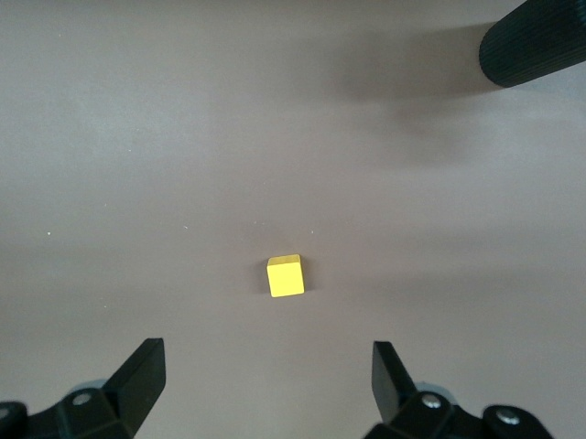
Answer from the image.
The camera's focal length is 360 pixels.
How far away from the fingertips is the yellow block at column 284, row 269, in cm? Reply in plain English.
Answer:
The yellow block at column 284, row 269 lies roughly 35.4 cm from the fingertips.
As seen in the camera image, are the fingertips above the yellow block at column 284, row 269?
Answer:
No.
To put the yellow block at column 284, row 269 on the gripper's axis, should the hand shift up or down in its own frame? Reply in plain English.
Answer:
To aim directly at the yellow block at column 284, row 269, the end effector must shift, in its own frame, down.
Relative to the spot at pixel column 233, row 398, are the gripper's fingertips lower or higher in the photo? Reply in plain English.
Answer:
The gripper's fingertips are higher in the photo.
